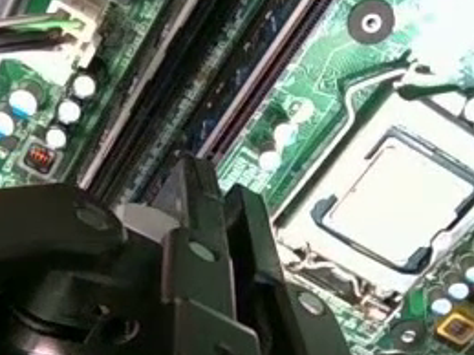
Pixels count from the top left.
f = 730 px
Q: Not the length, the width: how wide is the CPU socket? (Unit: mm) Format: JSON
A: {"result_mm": 55}
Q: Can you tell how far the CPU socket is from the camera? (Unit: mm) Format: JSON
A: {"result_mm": 208}
